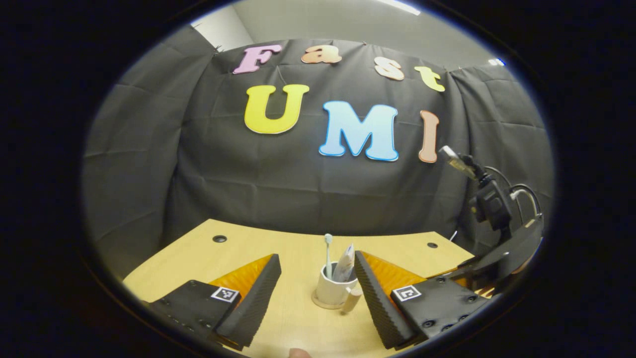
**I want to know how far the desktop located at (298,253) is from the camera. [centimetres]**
50.4

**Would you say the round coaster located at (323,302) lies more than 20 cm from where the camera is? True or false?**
true

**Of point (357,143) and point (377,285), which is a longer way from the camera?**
point (357,143)

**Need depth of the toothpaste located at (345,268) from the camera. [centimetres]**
27.4

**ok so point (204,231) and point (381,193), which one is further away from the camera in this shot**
point (381,193)

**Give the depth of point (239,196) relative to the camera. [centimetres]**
78.2

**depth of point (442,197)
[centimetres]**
80.3

